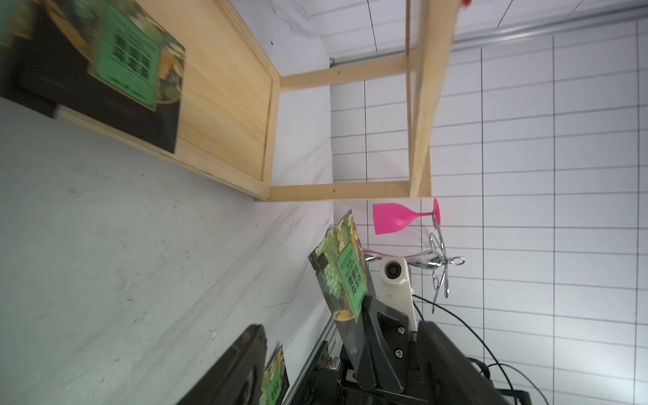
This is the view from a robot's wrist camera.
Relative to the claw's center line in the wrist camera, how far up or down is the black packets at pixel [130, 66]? 0.096 metres up
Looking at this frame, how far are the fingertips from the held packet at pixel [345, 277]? approx. 0.061 metres
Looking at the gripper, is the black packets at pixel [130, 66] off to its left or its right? left
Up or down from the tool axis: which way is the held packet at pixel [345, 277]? down
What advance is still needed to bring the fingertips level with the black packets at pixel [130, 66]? approx. 0.110 metres
